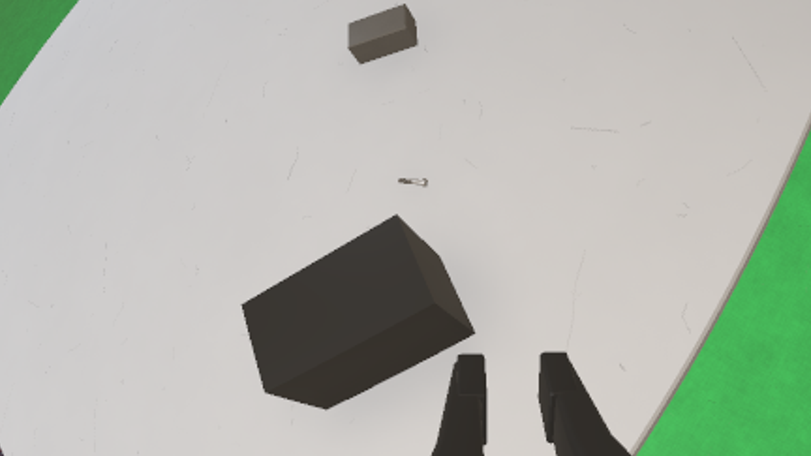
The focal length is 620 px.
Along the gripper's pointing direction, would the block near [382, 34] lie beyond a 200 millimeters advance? Yes
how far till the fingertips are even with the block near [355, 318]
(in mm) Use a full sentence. Measured along the approach axis, the fingertips are short of the block near [355, 318] by 133 millimeters.
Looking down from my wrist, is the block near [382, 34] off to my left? Yes
